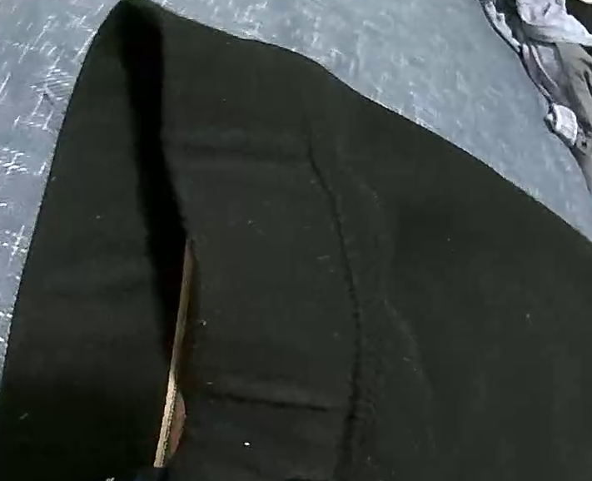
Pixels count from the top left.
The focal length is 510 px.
Give the depth of the point at column 455, row 318 relative to the camera. Measure in centimeters. Roughly is fine. Number only.
20
What's the range from the camera to the point at column 418, row 287? Measure in centimeters. Roughly is fine. Number only.
20
which one closer to camera, the point at column 253, row 135 or the point at column 533, row 211?
point at column 253, row 135
